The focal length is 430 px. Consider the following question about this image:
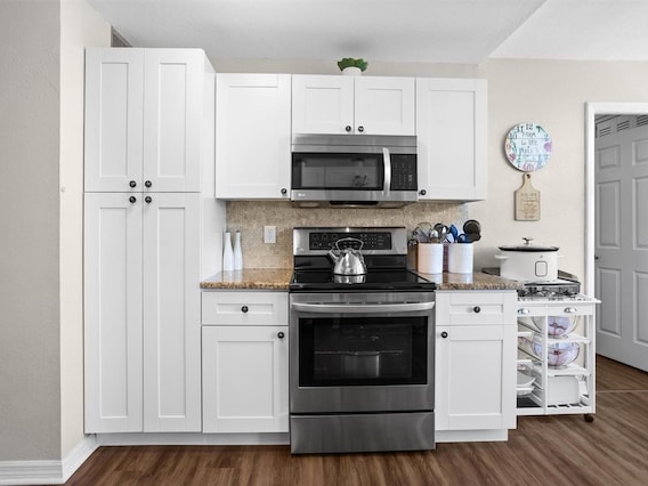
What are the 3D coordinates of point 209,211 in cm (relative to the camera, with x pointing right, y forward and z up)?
(-66, 247, 18)

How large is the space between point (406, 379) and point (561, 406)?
3.80ft

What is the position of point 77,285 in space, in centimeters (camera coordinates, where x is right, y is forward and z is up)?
(-125, 217, -22)

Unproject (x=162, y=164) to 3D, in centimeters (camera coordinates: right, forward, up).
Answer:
(-86, 228, 41)

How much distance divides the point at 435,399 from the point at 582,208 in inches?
74.3

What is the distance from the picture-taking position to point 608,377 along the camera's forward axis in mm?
3457

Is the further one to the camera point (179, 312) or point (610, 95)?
point (610, 95)

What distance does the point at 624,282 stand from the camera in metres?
3.75

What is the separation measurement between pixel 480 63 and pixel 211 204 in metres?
2.14

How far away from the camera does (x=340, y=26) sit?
8.18 ft

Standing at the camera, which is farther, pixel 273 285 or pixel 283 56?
pixel 283 56

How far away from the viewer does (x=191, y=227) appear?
2283mm

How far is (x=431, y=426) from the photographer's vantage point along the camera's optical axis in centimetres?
228

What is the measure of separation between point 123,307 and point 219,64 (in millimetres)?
1746

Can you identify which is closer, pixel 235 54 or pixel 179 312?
pixel 179 312

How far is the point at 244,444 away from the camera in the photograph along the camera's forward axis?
236cm

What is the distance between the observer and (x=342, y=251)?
8.90 feet

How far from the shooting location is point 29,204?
1995 mm

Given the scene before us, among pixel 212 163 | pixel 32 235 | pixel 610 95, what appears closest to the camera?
pixel 32 235

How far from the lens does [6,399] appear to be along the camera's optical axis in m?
2.00

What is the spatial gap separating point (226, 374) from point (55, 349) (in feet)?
2.67

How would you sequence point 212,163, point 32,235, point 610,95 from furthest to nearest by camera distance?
point 610,95 > point 212,163 > point 32,235

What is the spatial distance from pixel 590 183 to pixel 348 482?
2.63 metres
